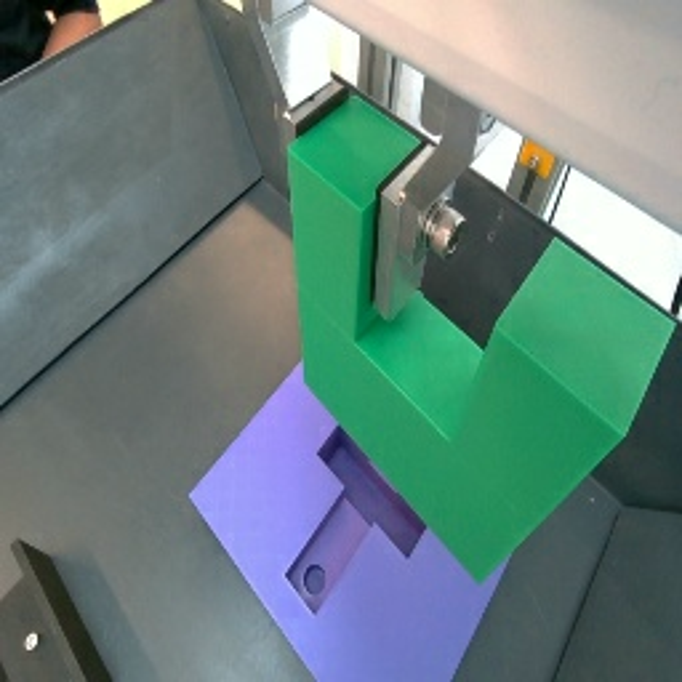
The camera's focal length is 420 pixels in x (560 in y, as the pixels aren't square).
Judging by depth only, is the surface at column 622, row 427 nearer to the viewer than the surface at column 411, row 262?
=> Yes
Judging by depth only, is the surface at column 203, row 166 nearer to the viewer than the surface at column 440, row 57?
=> No
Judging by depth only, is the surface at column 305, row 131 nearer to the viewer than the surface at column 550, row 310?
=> No
